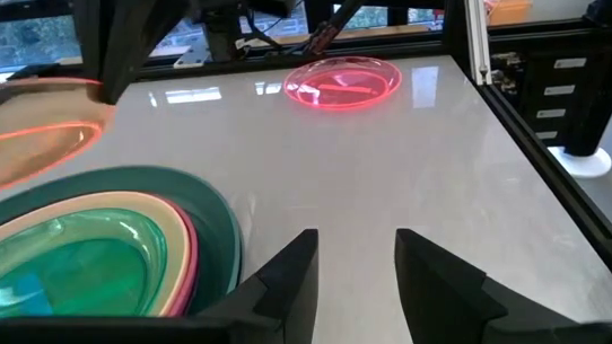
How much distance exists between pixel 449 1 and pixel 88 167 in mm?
514

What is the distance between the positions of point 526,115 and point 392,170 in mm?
382

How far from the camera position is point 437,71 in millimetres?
507

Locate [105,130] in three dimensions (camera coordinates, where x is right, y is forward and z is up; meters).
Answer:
(-0.254, 0.473, 0.053)

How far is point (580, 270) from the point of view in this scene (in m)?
0.24

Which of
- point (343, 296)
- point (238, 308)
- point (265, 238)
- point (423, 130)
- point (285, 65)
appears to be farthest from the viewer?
point (285, 65)

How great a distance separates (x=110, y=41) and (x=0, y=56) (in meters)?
3.61

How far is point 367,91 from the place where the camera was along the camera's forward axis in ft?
1.54

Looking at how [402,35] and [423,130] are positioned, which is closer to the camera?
[423,130]

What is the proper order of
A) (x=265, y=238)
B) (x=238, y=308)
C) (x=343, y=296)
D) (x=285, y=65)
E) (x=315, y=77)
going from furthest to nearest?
(x=285, y=65), (x=315, y=77), (x=265, y=238), (x=343, y=296), (x=238, y=308)

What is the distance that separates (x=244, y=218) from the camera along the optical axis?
12.44 inches

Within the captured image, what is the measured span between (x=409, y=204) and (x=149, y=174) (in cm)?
22.2

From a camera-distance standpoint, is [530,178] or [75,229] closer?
[75,229]

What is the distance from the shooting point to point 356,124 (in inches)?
16.42

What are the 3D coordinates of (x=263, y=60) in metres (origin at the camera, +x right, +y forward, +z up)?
(-0.065, 0.573, 0.173)

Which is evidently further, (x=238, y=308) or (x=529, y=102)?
(x=529, y=102)

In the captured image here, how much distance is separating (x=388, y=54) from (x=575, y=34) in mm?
272

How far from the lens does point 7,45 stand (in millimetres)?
2840

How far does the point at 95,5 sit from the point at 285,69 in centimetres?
40.6

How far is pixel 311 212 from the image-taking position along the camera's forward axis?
311mm

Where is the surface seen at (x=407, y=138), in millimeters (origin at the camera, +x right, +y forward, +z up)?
(107, 384, 36)

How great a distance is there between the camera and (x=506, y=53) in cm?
54.6

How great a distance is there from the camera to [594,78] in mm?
541
